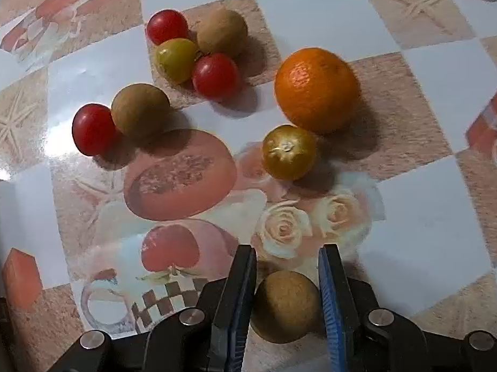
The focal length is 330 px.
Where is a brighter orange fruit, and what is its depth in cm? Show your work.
Position in the image: (318, 92)
Endpoints: (277, 73), (356, 108)
Size in pixels = sqrt((356 - 277)^2 + (108 - 73)^2) = 86 px
Physical size ≈ 3.6 cm
Distance = focal length * physical size / size in pixels = 330 * 3.6 / 86 = 13.8 cm
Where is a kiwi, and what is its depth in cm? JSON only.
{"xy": [223, 32], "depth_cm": 14.2}
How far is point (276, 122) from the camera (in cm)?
15.3
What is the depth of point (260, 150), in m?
0.15
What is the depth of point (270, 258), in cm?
13.7
